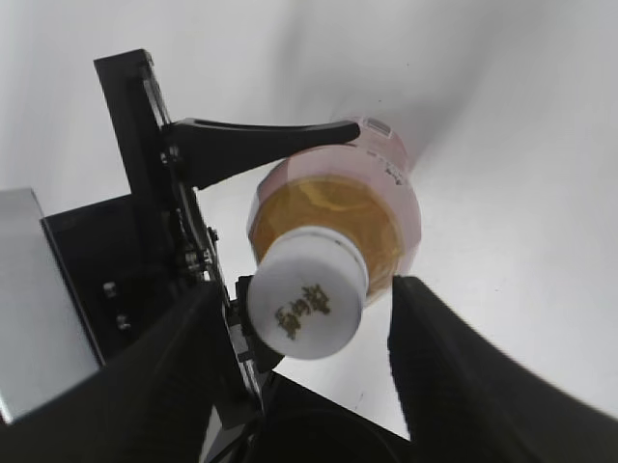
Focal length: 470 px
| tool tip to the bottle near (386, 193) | 6.9 centimeters |
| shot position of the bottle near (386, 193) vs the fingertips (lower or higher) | higher |
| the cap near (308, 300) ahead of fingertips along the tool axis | 0.8 centimeters |
